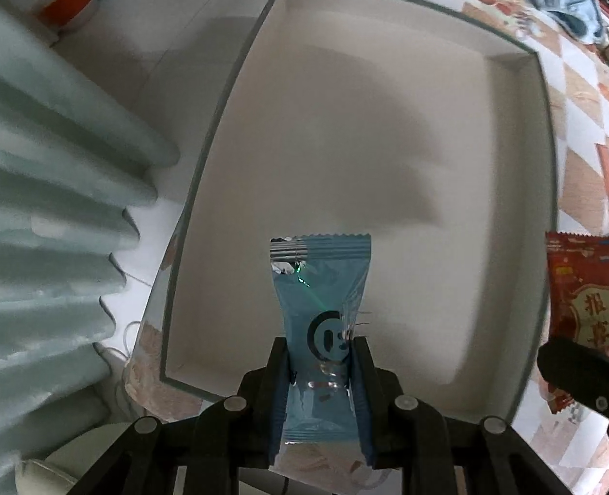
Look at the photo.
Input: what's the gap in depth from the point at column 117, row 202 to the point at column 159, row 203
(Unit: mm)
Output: about 122 millimetres
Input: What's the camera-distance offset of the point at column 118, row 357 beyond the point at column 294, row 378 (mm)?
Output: about 638 millimetres
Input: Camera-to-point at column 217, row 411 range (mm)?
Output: about 68 millimetres
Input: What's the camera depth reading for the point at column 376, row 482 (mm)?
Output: about 143 millimetres
